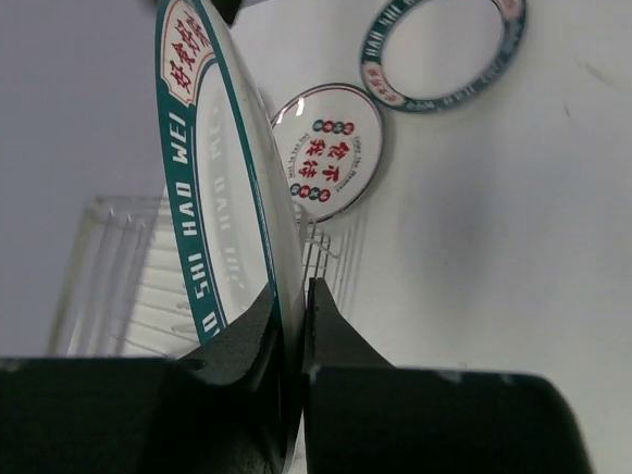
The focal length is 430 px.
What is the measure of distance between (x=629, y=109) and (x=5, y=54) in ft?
2.344

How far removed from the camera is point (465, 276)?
1.422 feet

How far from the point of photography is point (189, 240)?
0.778 ft

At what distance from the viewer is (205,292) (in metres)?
0.234

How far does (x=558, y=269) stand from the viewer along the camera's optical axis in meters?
0.388

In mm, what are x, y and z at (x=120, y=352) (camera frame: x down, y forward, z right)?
(185, 678, -313)

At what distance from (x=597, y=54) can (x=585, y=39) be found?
2.2 centimetres

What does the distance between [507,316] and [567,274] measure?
0.214 feet

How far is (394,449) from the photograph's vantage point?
3.0cm

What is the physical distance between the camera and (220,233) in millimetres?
220

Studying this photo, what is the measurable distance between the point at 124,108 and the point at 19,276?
298 mm

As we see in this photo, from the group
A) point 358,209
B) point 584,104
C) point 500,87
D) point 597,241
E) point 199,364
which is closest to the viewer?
point 199,364

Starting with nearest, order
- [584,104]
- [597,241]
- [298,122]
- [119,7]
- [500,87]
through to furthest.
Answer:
[597,241]
[584,104]
[500,87]
[298,122]
[119,7]

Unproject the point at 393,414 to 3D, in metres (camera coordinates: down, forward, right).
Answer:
(0.013, 0.031, 0.006)

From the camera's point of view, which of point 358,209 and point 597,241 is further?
point 358,209

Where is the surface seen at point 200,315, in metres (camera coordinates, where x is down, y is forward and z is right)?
(0.043, 0.234, -0.063)

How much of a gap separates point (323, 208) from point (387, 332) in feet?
0.579

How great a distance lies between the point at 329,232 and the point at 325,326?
17.47 inches

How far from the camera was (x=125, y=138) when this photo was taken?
680 millimetres

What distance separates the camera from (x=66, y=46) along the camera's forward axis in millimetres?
602

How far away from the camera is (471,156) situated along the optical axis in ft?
1.507

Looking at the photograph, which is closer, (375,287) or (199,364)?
(199,364)

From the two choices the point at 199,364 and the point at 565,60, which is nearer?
the point at 199,364
